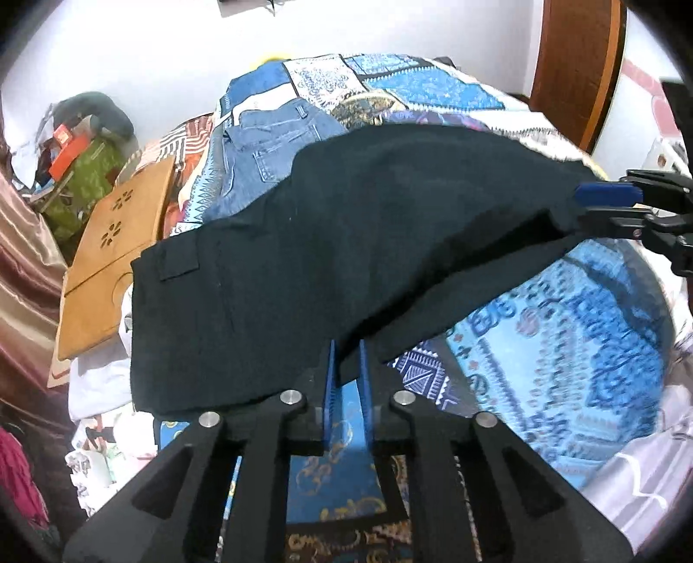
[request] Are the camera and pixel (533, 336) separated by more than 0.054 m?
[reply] Yep
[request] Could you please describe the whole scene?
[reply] A large piece of black fabric, possibly a garment, lies on a bed covered with a blue patchwork-style patterned cover. Dark gripper jaws with blue tips reach in from the bottom, and another gripper is at the right edge. Around the bed are a tan folder-like item with paw prints, some piled fabrics, a pale wall and part of a brown door.
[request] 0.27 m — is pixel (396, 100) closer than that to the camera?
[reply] Nope
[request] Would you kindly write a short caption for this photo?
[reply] Robot grippers work with a black cloth on a patterned bed.
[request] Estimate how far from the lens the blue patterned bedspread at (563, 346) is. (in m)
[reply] About 0.095 m from the camera.
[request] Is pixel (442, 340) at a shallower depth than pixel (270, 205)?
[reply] Yep
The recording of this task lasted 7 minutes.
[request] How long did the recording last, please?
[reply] 7 minutes
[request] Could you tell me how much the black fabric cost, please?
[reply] I can't tell from the photo.
